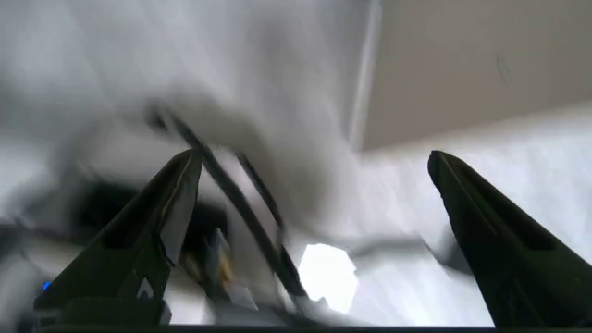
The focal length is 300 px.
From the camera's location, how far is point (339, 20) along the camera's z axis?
29.56 inches

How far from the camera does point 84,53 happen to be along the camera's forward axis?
2.556 feet

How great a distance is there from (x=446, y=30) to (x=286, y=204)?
23.21 inches

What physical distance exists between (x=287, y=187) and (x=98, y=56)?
1.949 ft

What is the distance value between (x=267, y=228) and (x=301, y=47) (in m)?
0.466

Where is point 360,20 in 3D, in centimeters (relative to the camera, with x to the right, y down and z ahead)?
(15.9, -35.8, 75.0)

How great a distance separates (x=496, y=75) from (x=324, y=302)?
2.329ft

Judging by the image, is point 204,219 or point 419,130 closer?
point 204,219

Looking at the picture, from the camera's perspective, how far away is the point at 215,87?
2.498ft

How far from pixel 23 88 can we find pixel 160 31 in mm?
404

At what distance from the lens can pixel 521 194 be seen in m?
0.728

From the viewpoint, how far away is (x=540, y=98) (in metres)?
0.755

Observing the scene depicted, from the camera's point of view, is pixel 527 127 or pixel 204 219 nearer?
pixel 204 219

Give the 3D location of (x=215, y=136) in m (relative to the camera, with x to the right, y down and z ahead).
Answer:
(-0.203, -0.072, 0.759)

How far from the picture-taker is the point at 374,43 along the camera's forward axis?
0.749m

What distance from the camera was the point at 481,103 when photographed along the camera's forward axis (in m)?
0.752

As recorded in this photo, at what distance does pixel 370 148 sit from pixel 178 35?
56.3cm

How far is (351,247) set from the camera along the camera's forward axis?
2.451 feet

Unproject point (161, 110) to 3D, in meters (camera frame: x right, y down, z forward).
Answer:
(-0.342, -0.139, 0.768)

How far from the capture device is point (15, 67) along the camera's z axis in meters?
0.776

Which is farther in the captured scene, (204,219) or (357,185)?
(357,185)
